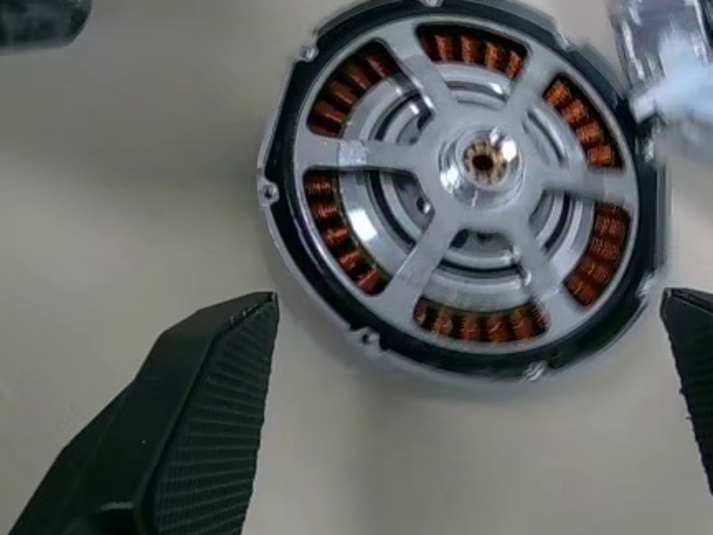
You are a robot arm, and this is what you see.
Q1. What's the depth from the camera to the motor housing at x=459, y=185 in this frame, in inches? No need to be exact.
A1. 6 inches

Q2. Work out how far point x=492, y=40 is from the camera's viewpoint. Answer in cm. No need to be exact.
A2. 15 centimetres

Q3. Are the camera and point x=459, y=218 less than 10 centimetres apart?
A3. Nope

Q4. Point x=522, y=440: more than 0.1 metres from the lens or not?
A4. Yep

